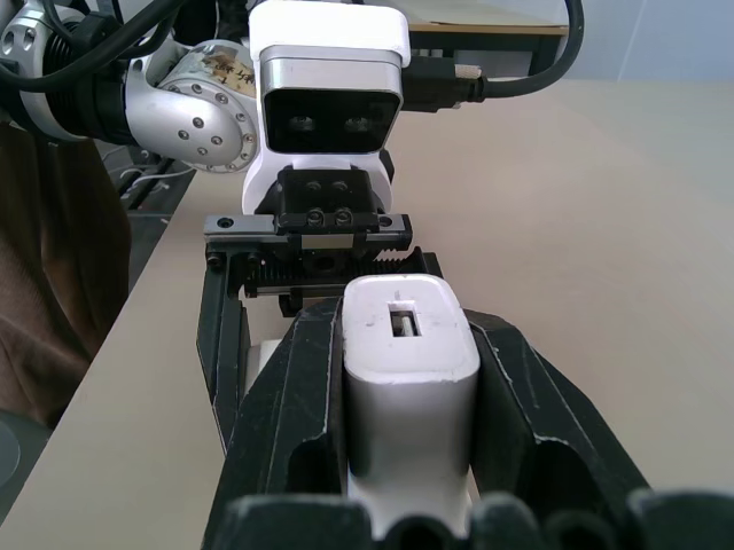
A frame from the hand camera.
Which object has the greater depth, the point at (371,292) or the small white boxy plastic charger at (407,379)? The point at (371,292).
Next: the point at (429,454) or the point at (227,362), which is closer to the camera? The point at (429,454).
I want the one farther from the camera, the point at (401,427) or the point at (148,124). The point at (148,124).
What's the depth to the point at (453,450)? Roughly is fine. Say it as you would aloud. Eight centimetres.
What is the depth value of the point at (372,331)? Roughly is fine. Say it as you would aloud. Eight centimetres.
